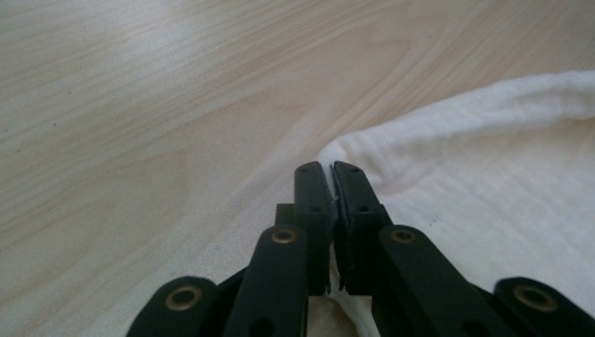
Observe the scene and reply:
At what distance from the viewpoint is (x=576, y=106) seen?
0.520ft

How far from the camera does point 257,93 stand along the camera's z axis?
0.457 feet

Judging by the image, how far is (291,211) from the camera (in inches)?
3.27

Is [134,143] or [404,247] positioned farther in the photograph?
[134,143]

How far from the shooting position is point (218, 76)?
141mm

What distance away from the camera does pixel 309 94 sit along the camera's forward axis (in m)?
0.143

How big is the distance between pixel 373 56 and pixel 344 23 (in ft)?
0.093

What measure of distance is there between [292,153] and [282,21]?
0.083 meters

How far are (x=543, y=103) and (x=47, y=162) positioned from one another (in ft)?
0.745

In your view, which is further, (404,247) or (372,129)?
(372,129)

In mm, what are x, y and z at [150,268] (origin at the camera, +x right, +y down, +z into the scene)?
(-49, 33, 100)

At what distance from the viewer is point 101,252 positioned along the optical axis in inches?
3.96

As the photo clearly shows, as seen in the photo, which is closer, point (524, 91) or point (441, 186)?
point (441, 186)

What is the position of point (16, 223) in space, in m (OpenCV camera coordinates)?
(-0.094, 0.019, 0.101)

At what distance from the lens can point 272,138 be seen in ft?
0.424

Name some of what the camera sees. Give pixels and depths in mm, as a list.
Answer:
- towel [490, 195]: 112 mm

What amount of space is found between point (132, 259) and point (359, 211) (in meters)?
0.077

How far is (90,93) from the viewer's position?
12.8cm
